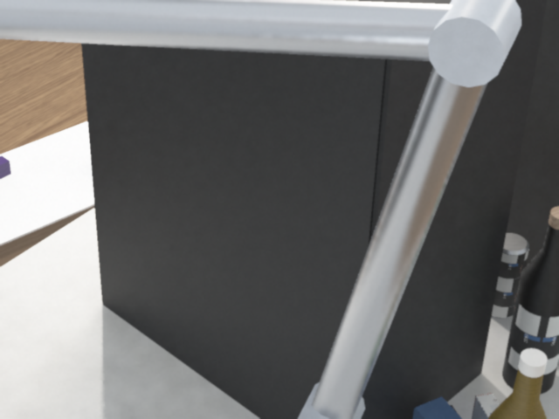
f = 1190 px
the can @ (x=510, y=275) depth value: 1.80 metres
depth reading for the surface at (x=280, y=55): 1.32 metres
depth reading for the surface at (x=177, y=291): 1.68 metres
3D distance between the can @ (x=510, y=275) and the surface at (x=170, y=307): 0.52 metres
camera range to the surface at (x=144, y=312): 1.78 metres
